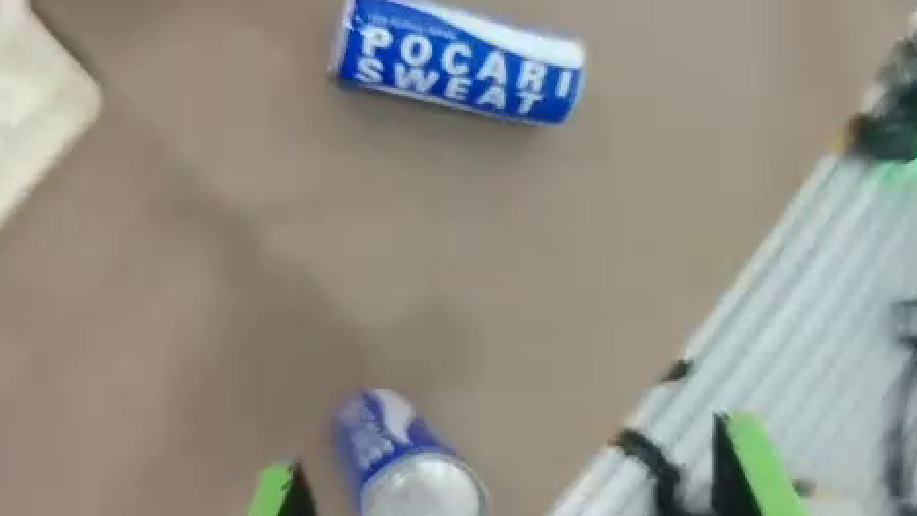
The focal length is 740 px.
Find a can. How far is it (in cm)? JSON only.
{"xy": [414, 50], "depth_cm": 36.4}
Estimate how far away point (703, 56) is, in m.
0.474
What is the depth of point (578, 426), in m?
0.439
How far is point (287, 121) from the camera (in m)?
0.394
